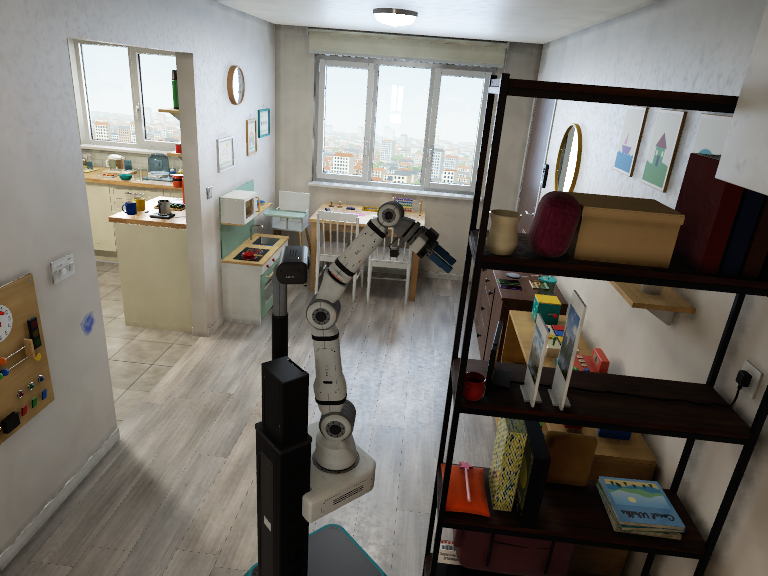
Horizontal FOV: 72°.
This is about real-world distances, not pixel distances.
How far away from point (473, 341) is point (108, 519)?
9.781ft

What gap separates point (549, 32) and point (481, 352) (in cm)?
250.8

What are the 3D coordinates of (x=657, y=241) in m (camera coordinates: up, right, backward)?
(0.116, 0.682, -1.324)

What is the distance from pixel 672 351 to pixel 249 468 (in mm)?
2167

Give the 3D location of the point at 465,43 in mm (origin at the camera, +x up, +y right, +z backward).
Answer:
(2330, 777, -5057)

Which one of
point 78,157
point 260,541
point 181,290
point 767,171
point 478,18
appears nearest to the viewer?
point 767,171

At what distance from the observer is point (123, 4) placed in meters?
2.688

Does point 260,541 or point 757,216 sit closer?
point 757,216

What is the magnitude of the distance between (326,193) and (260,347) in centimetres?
219.1

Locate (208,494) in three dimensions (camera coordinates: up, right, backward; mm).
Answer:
(-1052, -894, -2704)

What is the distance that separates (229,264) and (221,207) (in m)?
0.474

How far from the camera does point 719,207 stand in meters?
1.268

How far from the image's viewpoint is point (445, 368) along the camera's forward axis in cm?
408.8

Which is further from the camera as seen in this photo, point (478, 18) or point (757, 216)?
point (478, 18)

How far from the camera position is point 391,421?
133.84 inches

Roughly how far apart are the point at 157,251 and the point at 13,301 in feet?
6.616

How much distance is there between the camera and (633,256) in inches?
52.84

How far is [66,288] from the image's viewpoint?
2468 millimetres

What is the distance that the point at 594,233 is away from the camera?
4.364 ft

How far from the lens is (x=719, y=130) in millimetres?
1809

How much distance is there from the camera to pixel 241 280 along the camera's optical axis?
14.452 ft

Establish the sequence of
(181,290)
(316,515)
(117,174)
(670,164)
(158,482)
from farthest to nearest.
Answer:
(117,174)
(181,290)
(158,482)
(670,164)
(316,515)

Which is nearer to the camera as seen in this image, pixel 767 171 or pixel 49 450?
pixel 767 171
